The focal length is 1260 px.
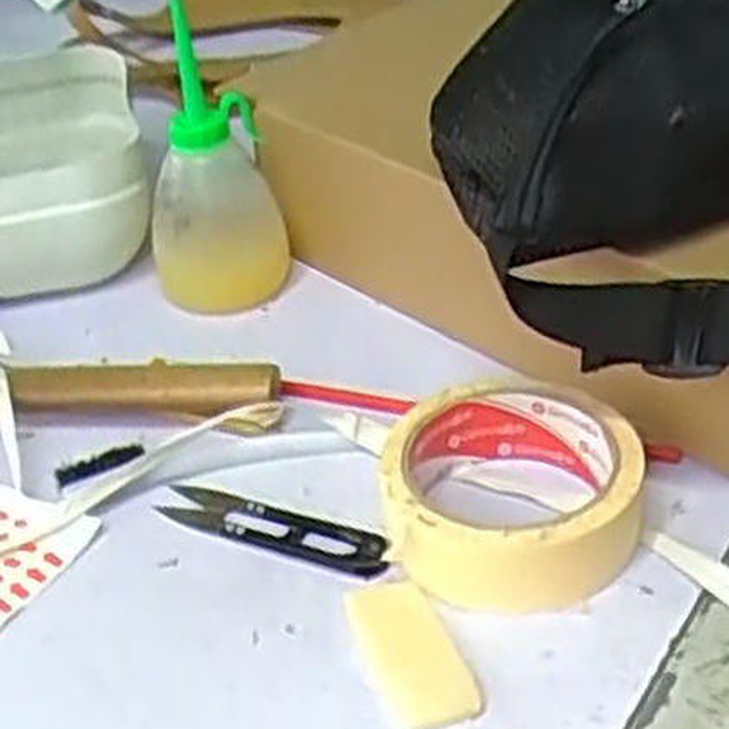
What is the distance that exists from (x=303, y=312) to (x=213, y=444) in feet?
0.36

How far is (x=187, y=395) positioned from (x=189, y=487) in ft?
0.15

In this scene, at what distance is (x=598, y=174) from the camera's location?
0.47m

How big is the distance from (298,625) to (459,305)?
0.608 ft

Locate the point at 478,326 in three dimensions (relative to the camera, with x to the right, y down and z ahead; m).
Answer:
(0.051, -0.017, 0.572)

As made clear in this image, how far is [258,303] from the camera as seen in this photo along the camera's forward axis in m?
0.63

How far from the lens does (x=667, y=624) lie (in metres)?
0.45

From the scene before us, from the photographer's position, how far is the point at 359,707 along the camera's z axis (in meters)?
0.42

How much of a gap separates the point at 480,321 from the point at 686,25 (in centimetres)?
15.7

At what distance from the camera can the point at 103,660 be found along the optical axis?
44.8 cm

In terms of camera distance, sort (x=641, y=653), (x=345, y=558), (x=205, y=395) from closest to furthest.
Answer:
1. (x=641, y=653)
2. (x=345, y=558)
3. (x=205, y=395)

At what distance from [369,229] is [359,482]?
14.4 centimetres

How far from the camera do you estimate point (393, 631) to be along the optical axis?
0.44 m

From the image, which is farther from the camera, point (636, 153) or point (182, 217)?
point (182, 217)

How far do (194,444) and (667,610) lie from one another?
0.686 feet

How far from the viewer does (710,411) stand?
1.615 ft

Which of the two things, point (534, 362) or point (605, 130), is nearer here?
point (605, 130)

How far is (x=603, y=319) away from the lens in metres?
0.48

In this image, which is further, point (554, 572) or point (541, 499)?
point (541, 499)

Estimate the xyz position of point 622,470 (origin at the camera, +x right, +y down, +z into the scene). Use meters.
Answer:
(0.094, 0.039, 0.463)

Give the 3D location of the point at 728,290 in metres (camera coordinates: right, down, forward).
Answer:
(0.129, -0.026, 0.453)

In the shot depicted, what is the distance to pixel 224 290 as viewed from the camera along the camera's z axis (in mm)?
626

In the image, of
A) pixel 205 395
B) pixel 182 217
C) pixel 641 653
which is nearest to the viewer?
pixel 641 653
